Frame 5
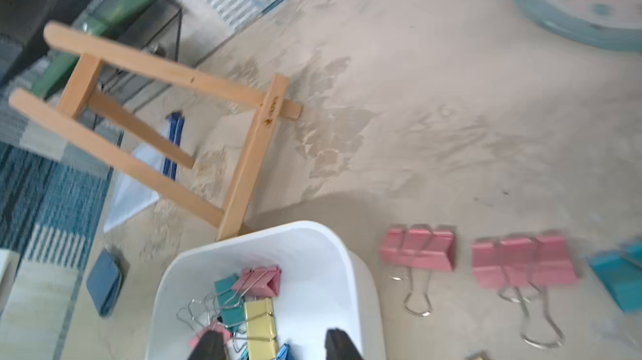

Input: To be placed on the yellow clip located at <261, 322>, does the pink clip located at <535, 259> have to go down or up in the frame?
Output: down
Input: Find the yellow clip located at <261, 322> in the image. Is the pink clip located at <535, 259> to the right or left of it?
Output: right
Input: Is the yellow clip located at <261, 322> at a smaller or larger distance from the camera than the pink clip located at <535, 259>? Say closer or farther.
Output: farther
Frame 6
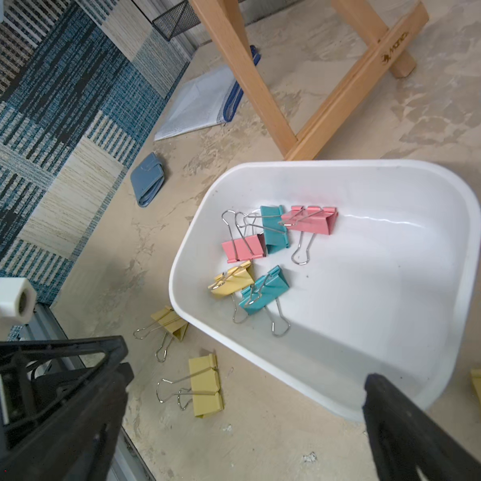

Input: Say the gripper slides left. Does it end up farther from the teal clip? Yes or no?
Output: yes
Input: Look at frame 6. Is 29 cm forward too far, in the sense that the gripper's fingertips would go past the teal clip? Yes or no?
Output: yes
